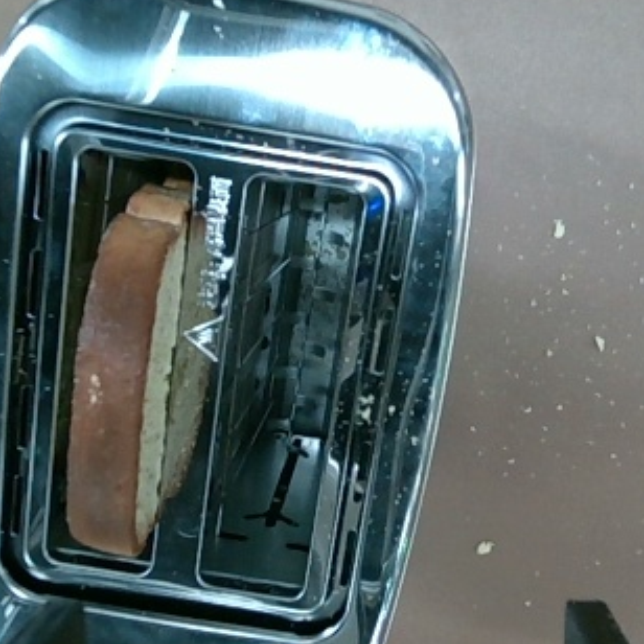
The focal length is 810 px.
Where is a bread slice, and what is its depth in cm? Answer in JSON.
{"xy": [132, 304], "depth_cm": 21.2}
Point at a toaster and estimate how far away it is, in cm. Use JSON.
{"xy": [300, 113], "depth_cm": 23.8}
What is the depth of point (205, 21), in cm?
23.4
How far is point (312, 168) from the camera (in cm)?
24.3
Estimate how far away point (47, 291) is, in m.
0.252
